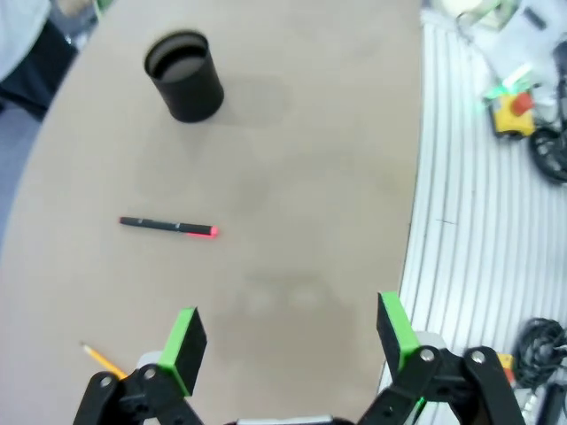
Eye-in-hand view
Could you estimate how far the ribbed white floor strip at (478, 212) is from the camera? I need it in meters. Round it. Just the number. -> 0.52
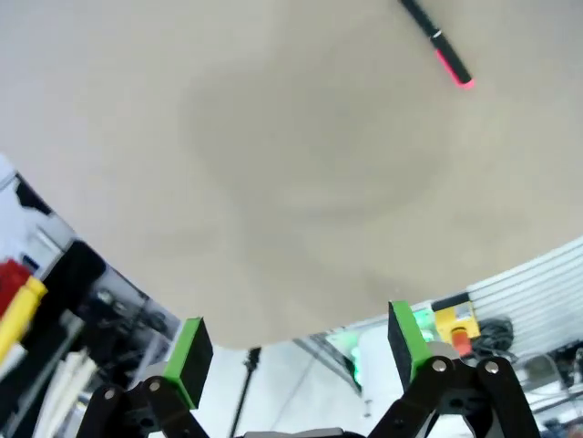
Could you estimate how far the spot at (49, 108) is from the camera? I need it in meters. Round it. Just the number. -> 0.27
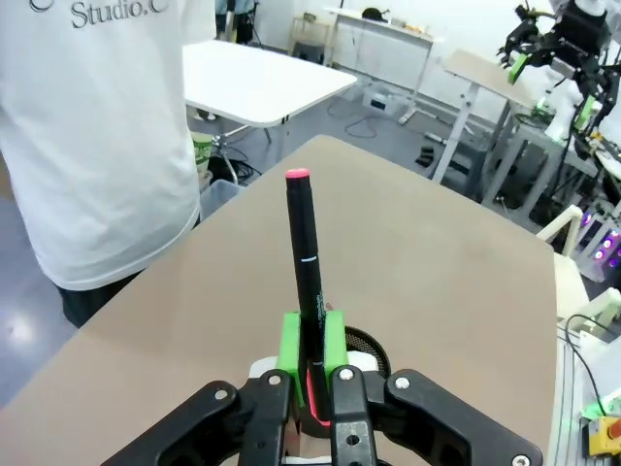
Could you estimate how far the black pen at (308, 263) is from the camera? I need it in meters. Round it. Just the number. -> 0.13
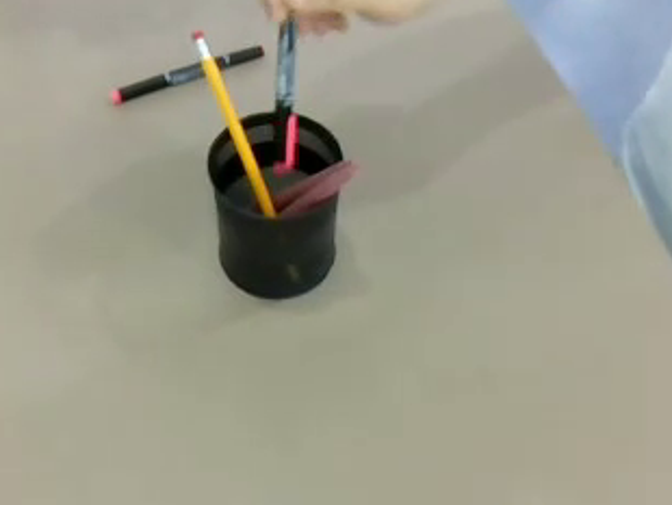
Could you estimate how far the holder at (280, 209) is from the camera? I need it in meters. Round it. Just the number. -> 0.49
